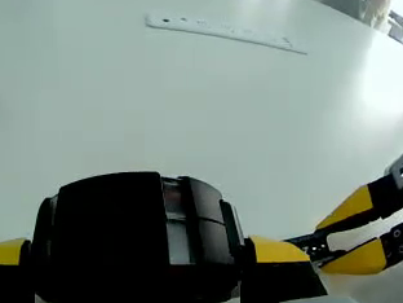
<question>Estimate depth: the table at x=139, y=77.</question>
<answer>25.9 cm</answer>
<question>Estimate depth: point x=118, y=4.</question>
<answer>37.3 cm</answer>
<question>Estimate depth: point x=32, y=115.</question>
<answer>18.7 cm</answer>
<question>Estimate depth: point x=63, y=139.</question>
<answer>18.4 cm</answer>
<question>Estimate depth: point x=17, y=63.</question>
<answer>21.9 cm</answer>
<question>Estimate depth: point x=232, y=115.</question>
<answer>26.1 cm</answer>
